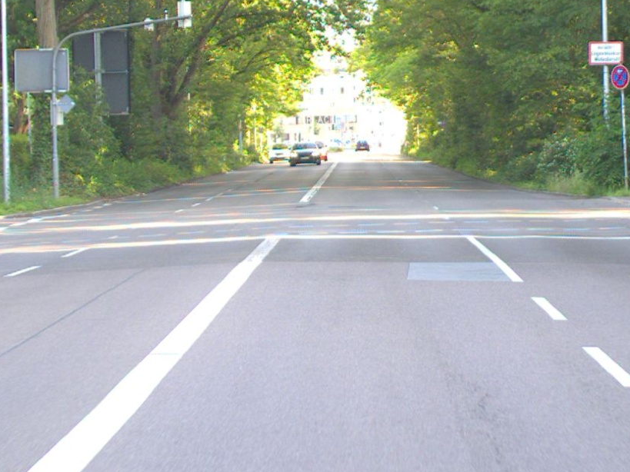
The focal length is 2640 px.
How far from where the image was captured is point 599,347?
19560 mm

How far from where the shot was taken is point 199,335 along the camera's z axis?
20.4m

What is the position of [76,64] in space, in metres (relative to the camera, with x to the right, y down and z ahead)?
(-6.98, -4.98, 77.27)

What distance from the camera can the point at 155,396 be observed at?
1563cm

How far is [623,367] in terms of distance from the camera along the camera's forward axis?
17827 millimetres

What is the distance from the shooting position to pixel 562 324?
21788 millimetres

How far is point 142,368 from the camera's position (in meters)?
17.6

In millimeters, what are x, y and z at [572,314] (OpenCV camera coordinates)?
(2268, 683, 23141)

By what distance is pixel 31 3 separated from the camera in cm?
7192

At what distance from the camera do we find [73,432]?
13.8 meters

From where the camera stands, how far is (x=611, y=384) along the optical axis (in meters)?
16.6
